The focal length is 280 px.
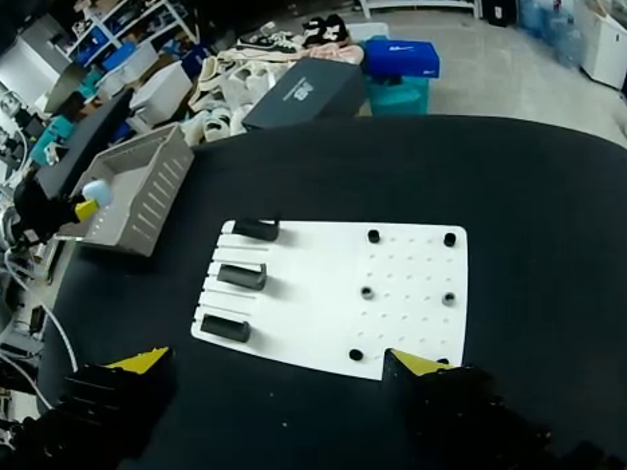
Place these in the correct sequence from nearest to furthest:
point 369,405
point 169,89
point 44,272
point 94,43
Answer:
1. point 369,405
2. point 169,89
3. point 44,272
4. point 94,43

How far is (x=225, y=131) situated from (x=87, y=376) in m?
0.870

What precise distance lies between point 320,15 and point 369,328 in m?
3.437

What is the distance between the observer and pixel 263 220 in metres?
0.362

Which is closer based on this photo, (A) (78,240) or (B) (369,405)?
(B) (369,405)

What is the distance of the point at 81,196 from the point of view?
35.5cm

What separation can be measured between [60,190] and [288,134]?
42.00 inches

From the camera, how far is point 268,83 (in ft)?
2.596

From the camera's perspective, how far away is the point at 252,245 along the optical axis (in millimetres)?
338

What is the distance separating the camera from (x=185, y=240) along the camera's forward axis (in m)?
0.393

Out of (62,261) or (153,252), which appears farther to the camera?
(62,261)

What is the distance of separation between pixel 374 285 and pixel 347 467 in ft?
0.602

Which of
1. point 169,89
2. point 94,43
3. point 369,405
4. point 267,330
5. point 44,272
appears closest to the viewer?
point 369,405

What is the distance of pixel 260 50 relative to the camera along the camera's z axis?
3.095 ft

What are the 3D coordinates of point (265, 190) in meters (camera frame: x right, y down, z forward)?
(-0.065, -0.062, 0.386)

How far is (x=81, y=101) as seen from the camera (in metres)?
2.308

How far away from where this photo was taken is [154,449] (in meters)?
0.245

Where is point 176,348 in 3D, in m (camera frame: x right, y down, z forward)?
(-0.173, 0.146, 0.309)

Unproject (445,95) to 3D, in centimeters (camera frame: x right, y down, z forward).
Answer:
(81.4, -83.8, 142.6)

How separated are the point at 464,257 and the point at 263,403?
0.825 feet

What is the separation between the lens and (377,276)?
27.4 centimetres

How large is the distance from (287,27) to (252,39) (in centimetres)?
214.9

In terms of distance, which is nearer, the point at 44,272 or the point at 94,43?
the point at 44,272
